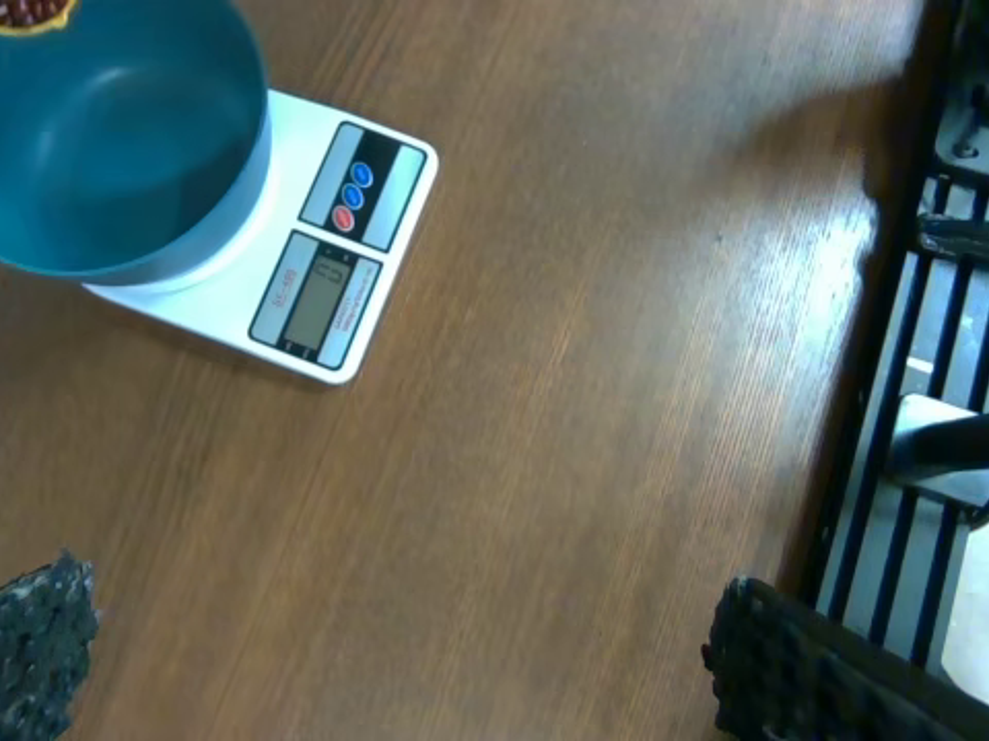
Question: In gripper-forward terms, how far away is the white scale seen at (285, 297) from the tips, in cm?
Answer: 28.4 centimeters

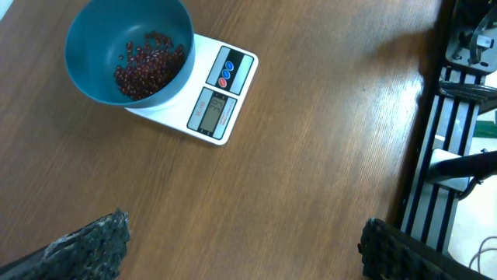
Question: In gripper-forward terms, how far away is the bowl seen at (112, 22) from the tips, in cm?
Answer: 32.8 centimeters

